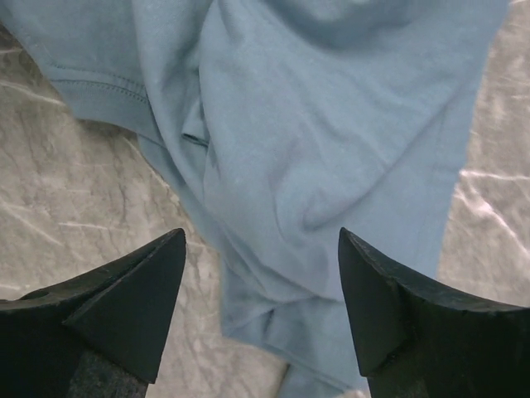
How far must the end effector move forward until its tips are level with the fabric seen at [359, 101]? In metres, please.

0.104 metres

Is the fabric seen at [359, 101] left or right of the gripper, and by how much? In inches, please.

Right by 2.5 inches

